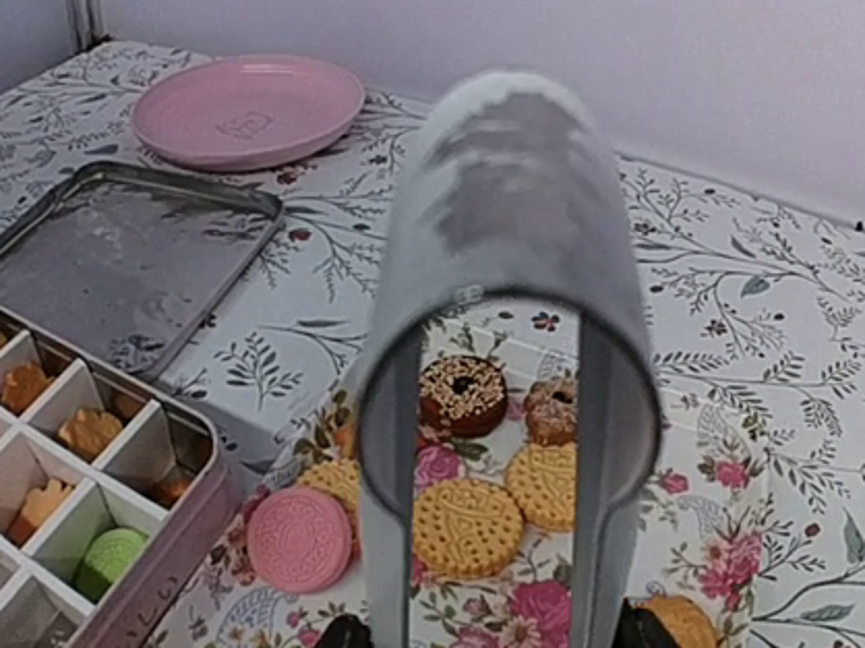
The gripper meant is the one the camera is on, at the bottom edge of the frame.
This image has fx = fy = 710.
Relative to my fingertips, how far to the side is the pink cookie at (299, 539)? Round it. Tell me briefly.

Something like 7 cm to the left.

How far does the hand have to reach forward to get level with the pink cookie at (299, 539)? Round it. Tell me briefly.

The pink cookie at (299, 539): 13 cm.

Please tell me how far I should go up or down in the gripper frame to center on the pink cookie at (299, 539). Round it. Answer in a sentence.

It's 12 cm down in the gripper's frame.

